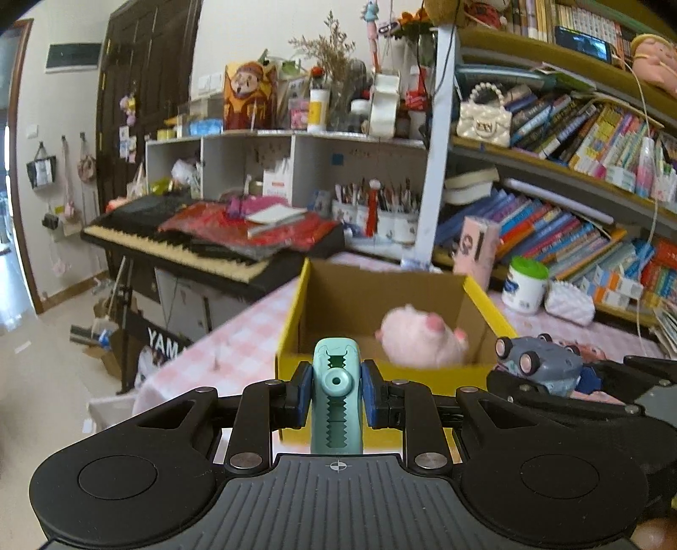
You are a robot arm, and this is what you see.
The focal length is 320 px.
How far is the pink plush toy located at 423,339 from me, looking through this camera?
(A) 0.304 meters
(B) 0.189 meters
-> A
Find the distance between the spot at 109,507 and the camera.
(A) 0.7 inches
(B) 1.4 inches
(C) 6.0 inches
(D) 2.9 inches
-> B
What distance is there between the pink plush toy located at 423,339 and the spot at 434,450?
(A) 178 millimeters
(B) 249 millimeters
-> B
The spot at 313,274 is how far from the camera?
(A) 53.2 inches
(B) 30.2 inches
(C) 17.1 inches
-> C
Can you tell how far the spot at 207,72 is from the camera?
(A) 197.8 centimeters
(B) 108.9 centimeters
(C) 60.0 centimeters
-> B
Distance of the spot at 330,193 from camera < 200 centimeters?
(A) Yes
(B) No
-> A
